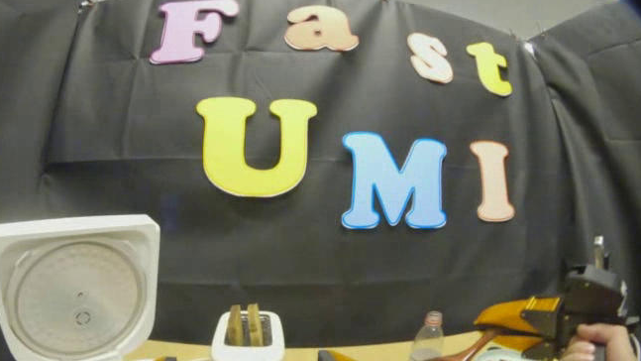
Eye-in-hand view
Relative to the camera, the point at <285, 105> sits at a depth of 94.7 cm.
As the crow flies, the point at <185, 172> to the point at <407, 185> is 67.9 cm.
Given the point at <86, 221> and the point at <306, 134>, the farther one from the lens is the point at <306, 134>.
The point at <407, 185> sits 98.3 cm from the camera.
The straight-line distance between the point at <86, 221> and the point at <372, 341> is 92.4 cm.
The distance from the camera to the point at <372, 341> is 89.9 cm.
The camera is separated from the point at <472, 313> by 96.4 cm.
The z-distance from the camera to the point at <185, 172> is 85.8 cm.
